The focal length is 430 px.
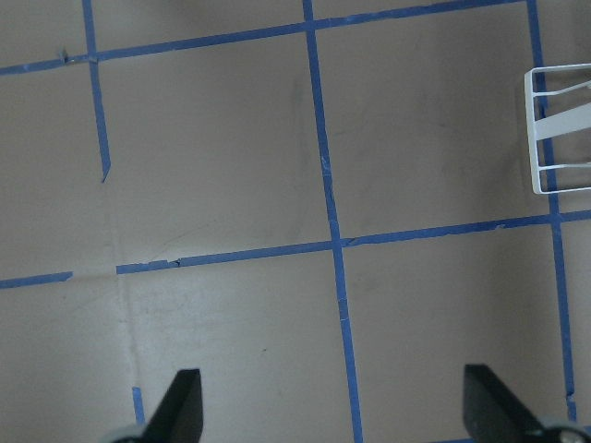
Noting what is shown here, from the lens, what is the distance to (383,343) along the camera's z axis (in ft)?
1.58

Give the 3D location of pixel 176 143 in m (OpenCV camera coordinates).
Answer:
(-0.135, -0.087, 0.480)

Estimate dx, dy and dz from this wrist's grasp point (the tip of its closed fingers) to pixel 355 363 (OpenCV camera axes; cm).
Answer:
(5.3, 10.2, 32.3)

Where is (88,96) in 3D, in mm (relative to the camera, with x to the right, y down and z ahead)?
(-235, -141, 481)

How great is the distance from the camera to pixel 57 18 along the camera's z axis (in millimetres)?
479

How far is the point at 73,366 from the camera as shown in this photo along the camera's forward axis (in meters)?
0.50

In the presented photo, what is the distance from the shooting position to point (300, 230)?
47.9 centimetres

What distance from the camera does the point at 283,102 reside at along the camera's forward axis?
1.551 feet

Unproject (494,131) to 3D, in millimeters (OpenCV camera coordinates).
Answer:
(213, -98, 465)

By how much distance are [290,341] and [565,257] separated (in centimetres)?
31.6

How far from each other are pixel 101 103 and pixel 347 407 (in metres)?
0.44

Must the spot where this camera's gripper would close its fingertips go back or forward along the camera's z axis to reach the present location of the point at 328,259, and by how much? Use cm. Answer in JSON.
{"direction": "forward", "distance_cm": 31.9}

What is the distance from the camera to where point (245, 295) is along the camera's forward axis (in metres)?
0.48

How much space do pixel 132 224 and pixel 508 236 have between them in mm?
418

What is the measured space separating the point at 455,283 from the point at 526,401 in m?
0.15

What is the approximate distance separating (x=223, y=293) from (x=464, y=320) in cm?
27.1

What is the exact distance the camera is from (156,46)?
0.48m

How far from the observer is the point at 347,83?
1.538 feet

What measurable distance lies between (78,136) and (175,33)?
15.9 centimetres

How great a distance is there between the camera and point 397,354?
0.48 meters

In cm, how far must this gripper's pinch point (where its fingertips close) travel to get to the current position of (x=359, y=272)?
32.3

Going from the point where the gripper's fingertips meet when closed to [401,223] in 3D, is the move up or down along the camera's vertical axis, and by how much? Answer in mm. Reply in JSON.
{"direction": "up", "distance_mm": 55}
